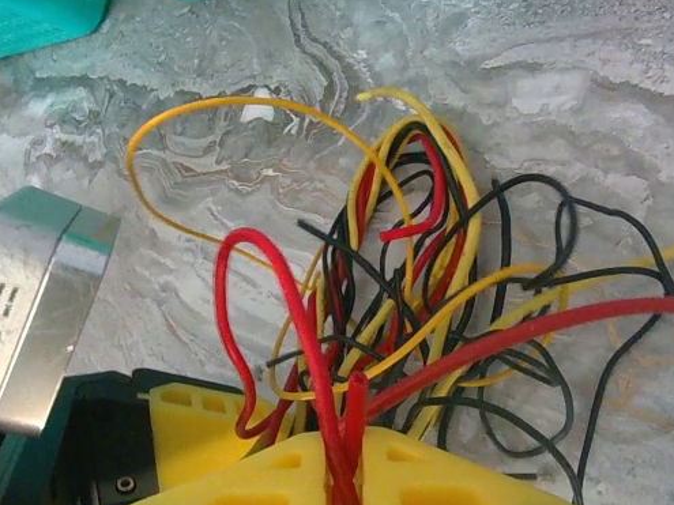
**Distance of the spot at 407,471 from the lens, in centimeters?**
About 7.5 centimeters.

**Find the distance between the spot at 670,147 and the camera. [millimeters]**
About 151 millimeters.

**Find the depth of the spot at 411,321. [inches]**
About 6.5 inches.

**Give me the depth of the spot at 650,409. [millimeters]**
About 140 millimeters.

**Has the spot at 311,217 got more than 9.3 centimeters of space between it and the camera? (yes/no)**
Yes.

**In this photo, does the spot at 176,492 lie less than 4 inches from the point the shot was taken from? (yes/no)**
Yes.

